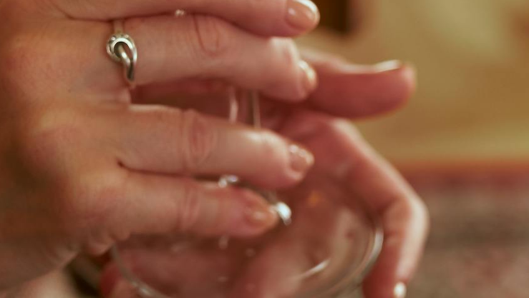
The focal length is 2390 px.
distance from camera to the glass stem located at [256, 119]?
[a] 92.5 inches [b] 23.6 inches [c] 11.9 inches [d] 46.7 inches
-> b
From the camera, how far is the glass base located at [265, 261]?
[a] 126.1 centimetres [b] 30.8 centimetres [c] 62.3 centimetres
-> c
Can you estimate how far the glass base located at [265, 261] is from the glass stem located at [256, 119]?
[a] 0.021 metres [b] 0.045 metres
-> b
